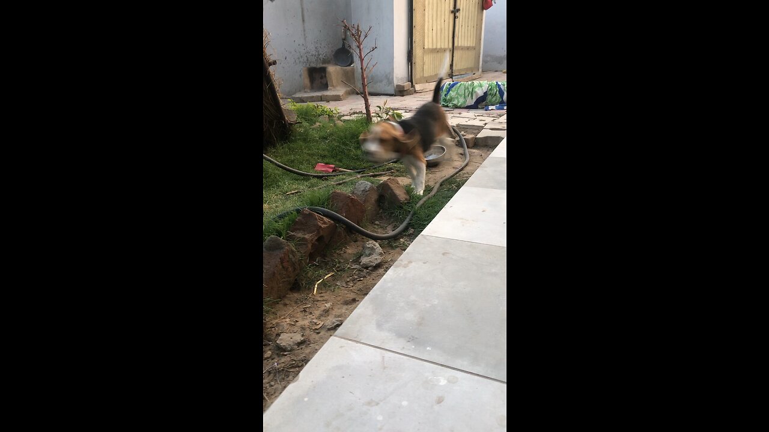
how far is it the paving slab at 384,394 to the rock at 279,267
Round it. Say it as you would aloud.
Sixty-nine centimetres.
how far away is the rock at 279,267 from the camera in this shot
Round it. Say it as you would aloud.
One hundred eighty-nine centimetres.
